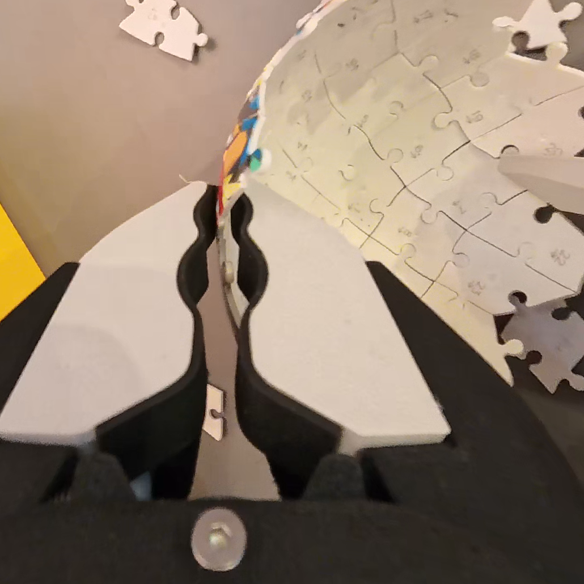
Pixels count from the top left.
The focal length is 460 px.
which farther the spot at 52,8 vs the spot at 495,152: spot at 52,8
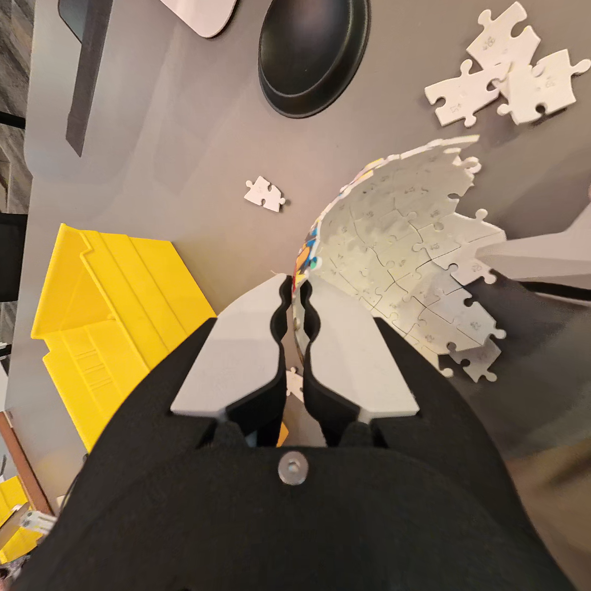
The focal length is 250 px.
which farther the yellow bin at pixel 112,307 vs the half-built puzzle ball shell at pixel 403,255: yellow bin
